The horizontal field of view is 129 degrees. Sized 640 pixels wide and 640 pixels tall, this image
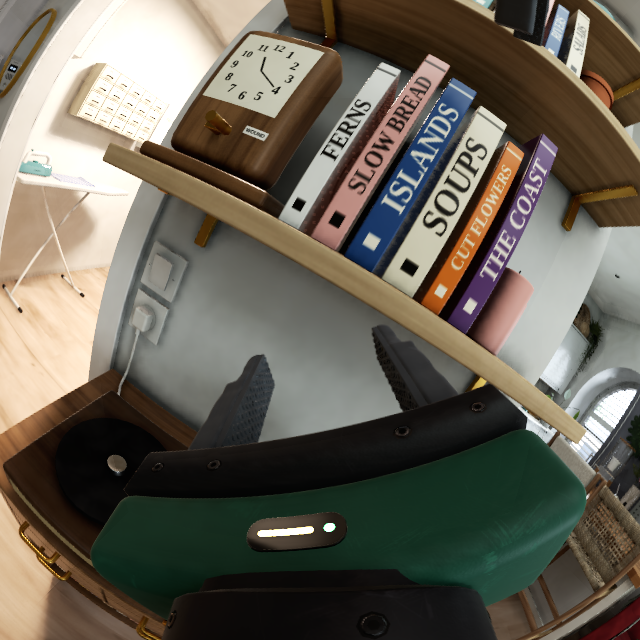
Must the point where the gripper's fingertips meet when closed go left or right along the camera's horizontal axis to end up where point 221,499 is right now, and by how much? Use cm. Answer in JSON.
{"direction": "left", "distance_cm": 2.4}

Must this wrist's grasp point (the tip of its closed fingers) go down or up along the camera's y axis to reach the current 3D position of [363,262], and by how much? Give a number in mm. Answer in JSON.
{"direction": "up", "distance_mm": 75}

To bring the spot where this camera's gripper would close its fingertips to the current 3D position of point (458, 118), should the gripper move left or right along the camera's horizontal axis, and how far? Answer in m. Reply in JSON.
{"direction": "right", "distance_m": 0.133}

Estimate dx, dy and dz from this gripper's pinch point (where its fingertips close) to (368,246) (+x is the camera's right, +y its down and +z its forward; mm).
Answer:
(42, -89, 57)

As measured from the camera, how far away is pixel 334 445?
0.215 ft

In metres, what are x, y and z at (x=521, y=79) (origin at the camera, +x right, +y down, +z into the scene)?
(0.270, -0.323, 0.211)

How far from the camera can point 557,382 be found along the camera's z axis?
8.445 feet

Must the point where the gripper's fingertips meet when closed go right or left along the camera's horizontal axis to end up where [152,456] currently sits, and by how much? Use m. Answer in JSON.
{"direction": "left", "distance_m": 0.055}

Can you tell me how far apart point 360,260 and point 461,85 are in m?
0.220

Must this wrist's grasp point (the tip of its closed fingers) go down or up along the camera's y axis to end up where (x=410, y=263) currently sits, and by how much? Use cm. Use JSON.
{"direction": "up", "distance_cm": 7.4}

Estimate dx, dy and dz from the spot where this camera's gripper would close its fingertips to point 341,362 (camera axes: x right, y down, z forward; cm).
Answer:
(3.5, 4.6, 28.0)

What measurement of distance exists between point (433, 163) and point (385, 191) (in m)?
0.055

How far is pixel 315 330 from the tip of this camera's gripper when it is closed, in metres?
0.273

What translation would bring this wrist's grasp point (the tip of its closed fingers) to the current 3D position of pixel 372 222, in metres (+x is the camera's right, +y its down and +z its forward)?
(0.045, -0.110, 0.052)

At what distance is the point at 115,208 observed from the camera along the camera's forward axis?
81.13 inches

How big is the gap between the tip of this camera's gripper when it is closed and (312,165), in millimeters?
169

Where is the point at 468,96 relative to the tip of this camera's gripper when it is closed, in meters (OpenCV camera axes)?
(0.148, -0.249, 0.010)

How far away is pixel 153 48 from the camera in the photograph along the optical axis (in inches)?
46.82

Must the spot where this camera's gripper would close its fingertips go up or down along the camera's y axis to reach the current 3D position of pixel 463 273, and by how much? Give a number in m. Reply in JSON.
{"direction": "up", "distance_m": 0.068}

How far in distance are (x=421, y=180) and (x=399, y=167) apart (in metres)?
0.023
